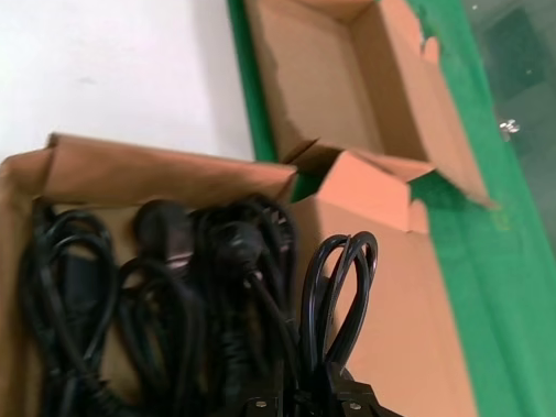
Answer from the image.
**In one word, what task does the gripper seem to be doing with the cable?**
Packing

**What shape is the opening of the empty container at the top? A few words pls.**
Roughly rectangular

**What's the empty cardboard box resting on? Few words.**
A green cloth-like surface

**Could you estimate how far the spot at (146, 173) is from the camera in m? Leave out the unit.**
0.275

